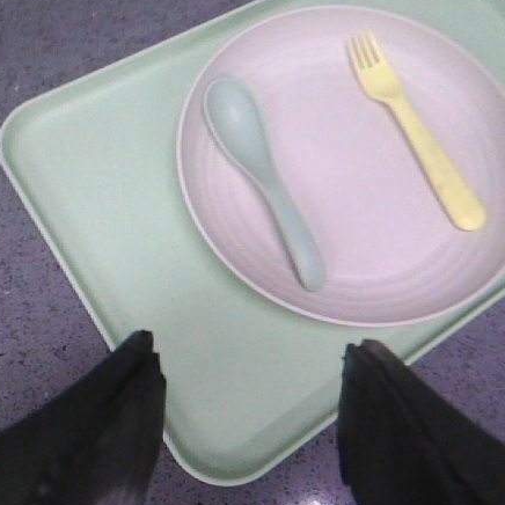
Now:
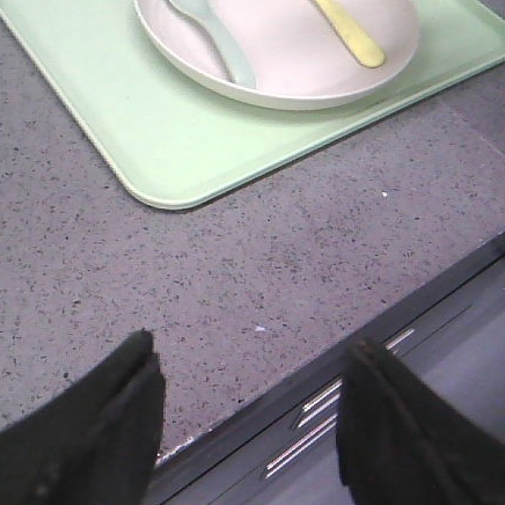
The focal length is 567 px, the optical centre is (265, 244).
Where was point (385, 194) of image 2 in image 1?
hidden
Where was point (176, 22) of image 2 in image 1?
[229, 177]
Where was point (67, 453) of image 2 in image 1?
on the gripper
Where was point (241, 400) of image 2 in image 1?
out of view
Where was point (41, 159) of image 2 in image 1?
hidden
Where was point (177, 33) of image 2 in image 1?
[231, 192]
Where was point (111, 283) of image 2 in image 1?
out of view
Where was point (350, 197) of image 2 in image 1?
hidden
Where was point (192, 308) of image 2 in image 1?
out of view
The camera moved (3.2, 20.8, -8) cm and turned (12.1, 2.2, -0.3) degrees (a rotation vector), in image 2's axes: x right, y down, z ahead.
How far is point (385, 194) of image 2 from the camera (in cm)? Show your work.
In image 1: hidden, so can't triangulate
Depth by eye ≈ 38.8 cm
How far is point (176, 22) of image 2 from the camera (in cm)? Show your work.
In image 1: (229, 177)
Lens distortion: small
Without the rotation = (229, 177) rotated by (-12.1, -2.2, 0.3) degrees = (207, 297)
Parallax in y = 297 − 22 = 275 px
Pixels from centre = 297 − 244 = 53 px
Depth = (focal length × move down − pixels from centre × move ahead) / parallax = (567 × 20.8 − 53 × (-8)) / 275 = (11793.6 − (-424)) / 275 = 12217.6 / 275 = 44.4 cm
